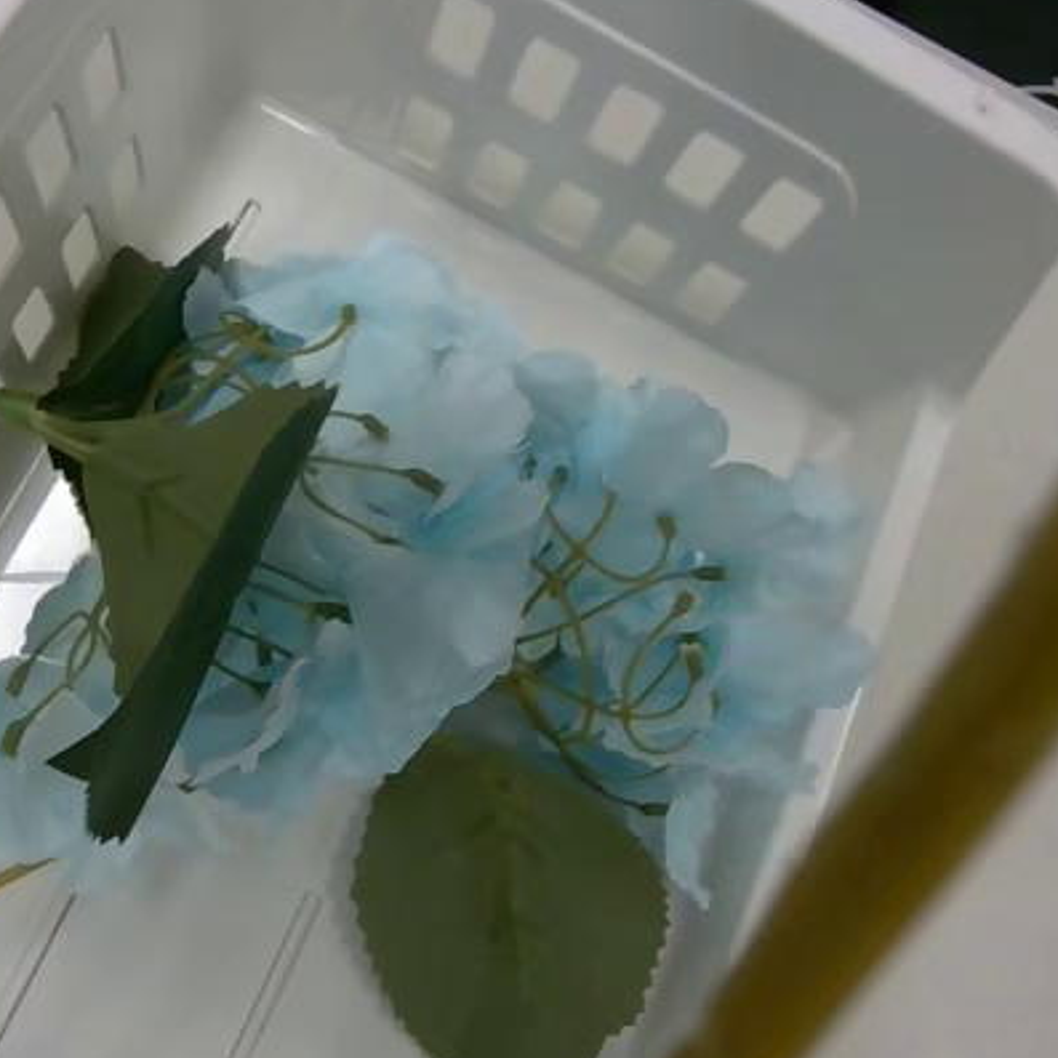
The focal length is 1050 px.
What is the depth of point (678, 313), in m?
0.34
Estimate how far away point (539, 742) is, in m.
0.28
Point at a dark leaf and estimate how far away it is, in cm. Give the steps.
Location: (505, 918)
Endpoints: (379, 790), (618, 1030)
Size in pixels = sqrt((618 - 379)**2 + (1030 - 790)**2) = 339 px
Actual size ~ 9.1 cm
Distance = focal length * actual size / size in pixels = 1050 * 9.1 / 339 = 28.2 cm
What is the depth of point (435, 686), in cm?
22.7
